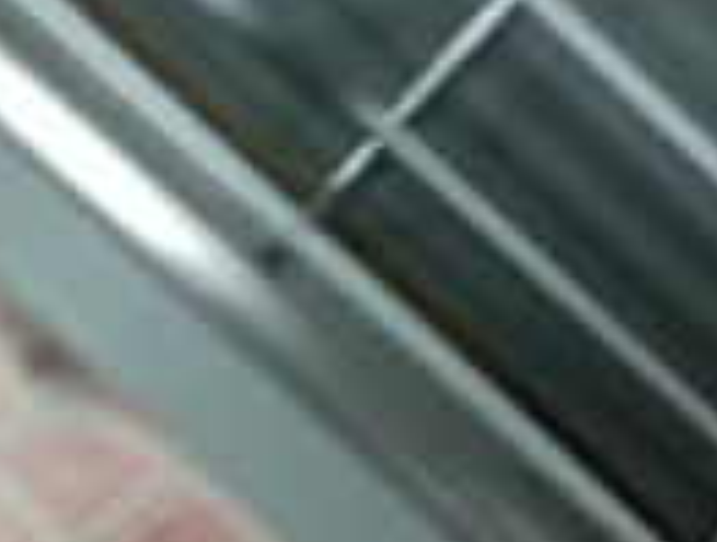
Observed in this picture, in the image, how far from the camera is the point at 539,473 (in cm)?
22.9

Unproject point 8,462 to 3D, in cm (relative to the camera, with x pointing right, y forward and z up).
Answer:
(-4.8, 22.8, -2.6)

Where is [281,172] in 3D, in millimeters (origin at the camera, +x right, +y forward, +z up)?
(-13, 276, 16)

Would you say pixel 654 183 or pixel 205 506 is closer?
pixel 205 506

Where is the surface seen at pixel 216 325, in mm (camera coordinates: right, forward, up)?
(-17, 195, -6)

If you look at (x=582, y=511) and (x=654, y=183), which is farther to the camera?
(x=654, y=183)

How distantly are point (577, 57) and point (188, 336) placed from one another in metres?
0.103

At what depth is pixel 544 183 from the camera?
0.275 meters

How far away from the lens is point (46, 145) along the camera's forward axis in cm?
19.2

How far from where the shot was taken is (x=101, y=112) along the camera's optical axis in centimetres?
20.2

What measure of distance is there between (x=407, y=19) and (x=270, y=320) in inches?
3.67

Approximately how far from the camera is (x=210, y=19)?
276 millimetres

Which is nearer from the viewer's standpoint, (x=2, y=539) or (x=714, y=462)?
(x=2, y=539)

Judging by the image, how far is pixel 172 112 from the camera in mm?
229

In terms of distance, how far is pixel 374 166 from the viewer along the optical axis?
275 mm

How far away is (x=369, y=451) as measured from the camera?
19.6 cm

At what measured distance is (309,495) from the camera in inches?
7.78

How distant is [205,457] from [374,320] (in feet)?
0.126

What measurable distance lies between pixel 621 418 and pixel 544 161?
4.4 centimetres

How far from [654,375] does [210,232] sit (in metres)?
0.096
